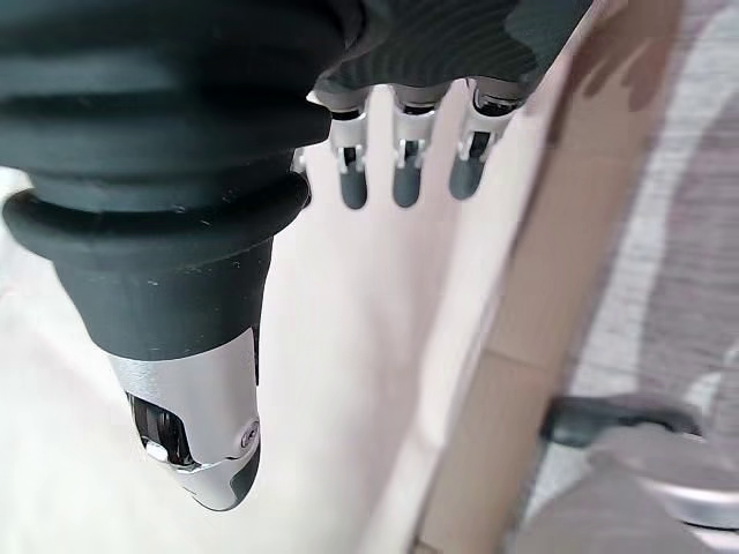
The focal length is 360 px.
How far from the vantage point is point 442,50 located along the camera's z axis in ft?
0.30

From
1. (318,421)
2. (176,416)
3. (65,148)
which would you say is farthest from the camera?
(318,421)

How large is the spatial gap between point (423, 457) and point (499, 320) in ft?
0.49

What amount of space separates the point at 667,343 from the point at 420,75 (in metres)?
0.61

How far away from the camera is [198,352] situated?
0.06m

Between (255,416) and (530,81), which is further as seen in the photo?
(530,81)

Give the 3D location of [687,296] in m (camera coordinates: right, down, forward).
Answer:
(0.476, 0.002, 0.515)

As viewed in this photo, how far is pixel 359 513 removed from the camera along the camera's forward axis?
28.8cm

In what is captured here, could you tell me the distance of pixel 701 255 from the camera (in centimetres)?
51.5

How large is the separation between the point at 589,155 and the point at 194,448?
426 millimetres

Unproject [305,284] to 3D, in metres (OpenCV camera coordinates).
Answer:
(-0.033, -0.007, 0.256)

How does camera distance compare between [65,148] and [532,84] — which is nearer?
[65,148]

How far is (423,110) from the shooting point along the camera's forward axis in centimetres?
13.6

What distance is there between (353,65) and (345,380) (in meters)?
0.20

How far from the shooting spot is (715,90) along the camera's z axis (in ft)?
1.72

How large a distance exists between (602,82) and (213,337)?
0.44m

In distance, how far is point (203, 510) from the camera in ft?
0.88

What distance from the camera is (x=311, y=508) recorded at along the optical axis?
10.49 inches

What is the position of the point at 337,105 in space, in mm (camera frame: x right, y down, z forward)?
(-5, -63, 122)

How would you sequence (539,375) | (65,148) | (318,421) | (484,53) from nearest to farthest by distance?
1. (65,148)
2. (484,53)
3. (318,421)
4. (539,375)

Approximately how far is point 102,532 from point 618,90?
0.60 meters

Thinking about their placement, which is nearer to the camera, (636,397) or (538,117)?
(538,117)

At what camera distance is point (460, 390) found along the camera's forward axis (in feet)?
1.16
